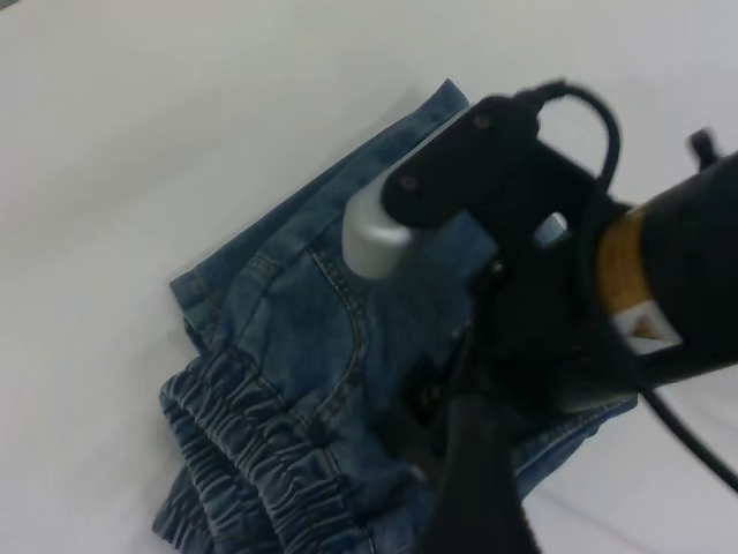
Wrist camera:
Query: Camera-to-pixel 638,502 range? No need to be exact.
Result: The camera sees pixel 638,502 at a depth of 0.41 m.
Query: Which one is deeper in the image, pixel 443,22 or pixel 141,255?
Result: Depth comparison of pixel 141,255 and pixel 443,22: the farther is pixel 443,22.
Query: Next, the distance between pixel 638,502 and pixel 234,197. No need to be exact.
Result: The 3D distance between pixel 638,502 and pixel 234,197 comes to 0.29 m.
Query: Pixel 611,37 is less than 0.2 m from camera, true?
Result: nope
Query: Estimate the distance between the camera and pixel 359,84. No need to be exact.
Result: The camera depth at pixel 359,84 is 0.44 m.
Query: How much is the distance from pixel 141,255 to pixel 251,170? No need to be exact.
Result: Pixel 141,255 and pixel 251,170 sit about 0.08 m from each other.
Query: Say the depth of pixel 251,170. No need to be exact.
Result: From the lens, pixel 251,170 is about 0.42 m away.
